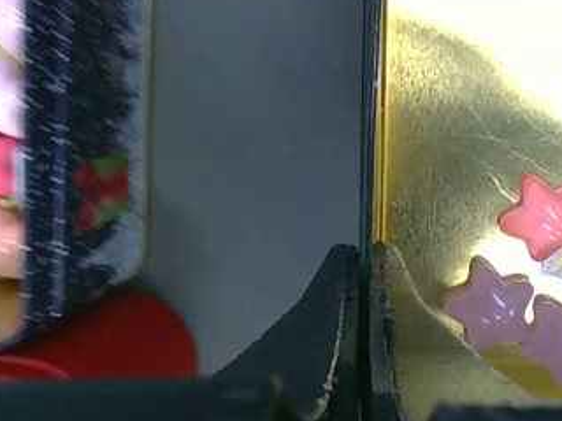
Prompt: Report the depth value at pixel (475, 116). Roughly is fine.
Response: 7 in

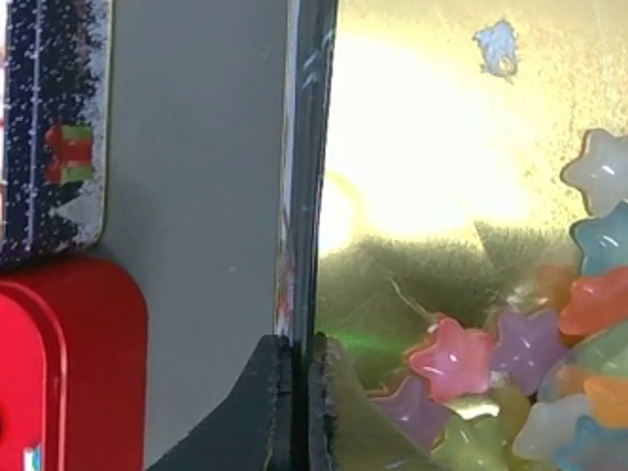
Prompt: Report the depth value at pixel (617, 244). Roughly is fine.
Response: 7 in

